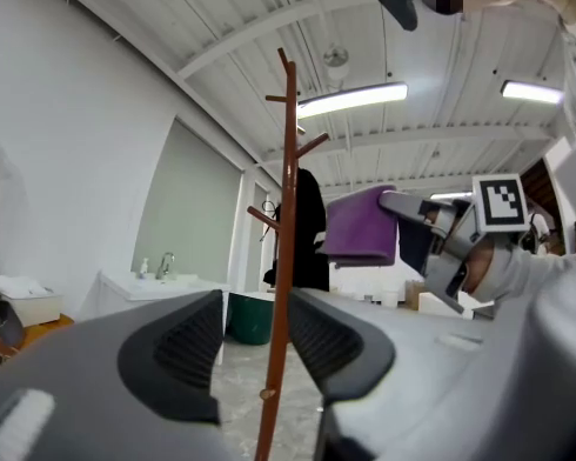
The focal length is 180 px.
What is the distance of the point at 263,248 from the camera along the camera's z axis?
3.414 m

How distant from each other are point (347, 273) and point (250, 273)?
115.82 inches

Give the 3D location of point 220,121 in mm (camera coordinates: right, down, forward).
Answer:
(-798, -1322, 1789)

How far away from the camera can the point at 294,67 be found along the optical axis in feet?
1.460

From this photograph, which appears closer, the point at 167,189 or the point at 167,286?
the point at 167,286

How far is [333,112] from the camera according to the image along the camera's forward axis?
1904 mm

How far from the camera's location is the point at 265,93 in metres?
1.622

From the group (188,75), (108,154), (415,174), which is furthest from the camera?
(415,174)

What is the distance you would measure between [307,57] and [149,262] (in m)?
2.405

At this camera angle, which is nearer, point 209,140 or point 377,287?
point 209,140

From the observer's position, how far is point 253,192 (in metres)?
2.870

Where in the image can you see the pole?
(286,293)

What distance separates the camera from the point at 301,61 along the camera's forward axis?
1.240 meters

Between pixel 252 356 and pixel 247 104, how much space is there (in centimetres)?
288.7

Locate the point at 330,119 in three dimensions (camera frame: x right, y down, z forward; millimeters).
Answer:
(596, -1404, 2009)

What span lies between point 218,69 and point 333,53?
1158mm

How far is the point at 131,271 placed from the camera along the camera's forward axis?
110.9 cm

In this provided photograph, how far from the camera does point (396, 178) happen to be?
3488mm

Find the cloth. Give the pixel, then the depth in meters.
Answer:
(360, 227), 0.267 meters
